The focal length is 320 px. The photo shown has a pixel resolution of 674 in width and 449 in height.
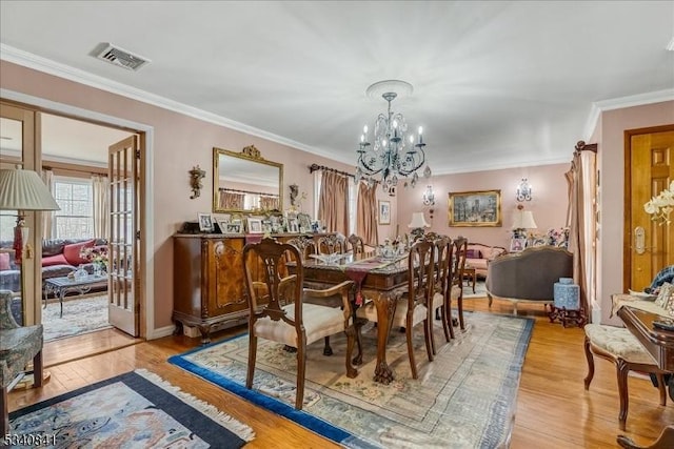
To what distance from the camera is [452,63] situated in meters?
2.55

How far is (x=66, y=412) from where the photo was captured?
6.51 feet

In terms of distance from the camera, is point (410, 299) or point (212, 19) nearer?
point (212, 19)

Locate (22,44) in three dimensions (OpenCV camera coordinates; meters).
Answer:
(-2.29, -1.31, 2.33)

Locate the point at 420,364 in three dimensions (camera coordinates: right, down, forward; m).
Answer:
(0.70, 1.17, 2.67)

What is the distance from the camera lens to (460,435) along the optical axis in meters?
1.76

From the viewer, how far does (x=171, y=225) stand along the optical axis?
348 centimetres

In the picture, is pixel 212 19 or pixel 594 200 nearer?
pixel 212 19

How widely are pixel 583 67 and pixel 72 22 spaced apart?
3.82 meters

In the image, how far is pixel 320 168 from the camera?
5.45 m

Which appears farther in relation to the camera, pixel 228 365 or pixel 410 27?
pixel 228 365

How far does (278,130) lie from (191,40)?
2151mm

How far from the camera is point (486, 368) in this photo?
2594mm

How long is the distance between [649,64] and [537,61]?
964 millimetres

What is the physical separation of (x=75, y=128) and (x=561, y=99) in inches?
242

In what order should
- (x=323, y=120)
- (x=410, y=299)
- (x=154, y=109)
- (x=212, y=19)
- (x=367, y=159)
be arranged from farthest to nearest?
(x=367, y=159), (x=323, y=120), (x=154, y=109), (x=410, y=299), (x=212, y=19)

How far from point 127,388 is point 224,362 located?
70 cm

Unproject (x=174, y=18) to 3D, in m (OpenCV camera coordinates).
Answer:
(-1.03, -1.31, 2.02)

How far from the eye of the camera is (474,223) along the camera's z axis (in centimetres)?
698

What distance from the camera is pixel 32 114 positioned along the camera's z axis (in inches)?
101

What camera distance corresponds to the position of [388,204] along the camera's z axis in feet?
25.7

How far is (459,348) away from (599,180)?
2485 millimetres

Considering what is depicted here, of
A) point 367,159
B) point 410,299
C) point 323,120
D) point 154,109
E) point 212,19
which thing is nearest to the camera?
point 212,19
